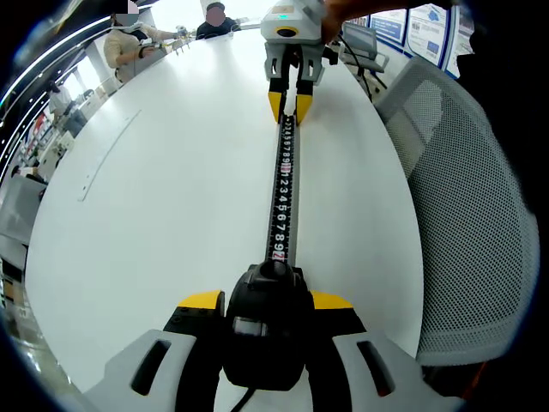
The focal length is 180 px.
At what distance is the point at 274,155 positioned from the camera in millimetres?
228

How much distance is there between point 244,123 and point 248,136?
0.037 meters

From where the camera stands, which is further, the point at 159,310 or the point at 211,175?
the point at 211,175

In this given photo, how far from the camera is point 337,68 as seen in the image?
1.263ft

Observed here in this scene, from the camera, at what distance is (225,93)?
326 mm

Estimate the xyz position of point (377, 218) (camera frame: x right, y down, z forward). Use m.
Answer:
(0.121, 0.008, 0.182)

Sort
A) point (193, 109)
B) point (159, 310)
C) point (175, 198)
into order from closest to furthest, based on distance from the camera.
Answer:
point (159, 310)
point (175, 198)
point (193, 109)

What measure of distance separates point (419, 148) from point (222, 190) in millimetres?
324

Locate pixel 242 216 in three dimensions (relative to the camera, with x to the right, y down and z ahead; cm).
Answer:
(-3.1, 0.6, 19.2)

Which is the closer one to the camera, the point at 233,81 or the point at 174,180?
the point at 174,180

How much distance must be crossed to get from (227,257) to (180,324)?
10.8cm

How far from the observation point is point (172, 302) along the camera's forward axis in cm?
15.3

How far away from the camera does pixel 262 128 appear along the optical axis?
25.6 cm

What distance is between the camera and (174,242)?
0.183 meters

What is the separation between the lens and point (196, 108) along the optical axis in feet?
1.008

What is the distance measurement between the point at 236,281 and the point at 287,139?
184 millimetres

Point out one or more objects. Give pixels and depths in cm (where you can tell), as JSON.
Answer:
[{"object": "blade", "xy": [284, 189], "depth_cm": 19.7}, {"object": "black tape measure case", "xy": [266, 324], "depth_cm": 7.2}, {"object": "grey mesh chair", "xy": [467, 197]}]

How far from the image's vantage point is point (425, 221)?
0.190 m
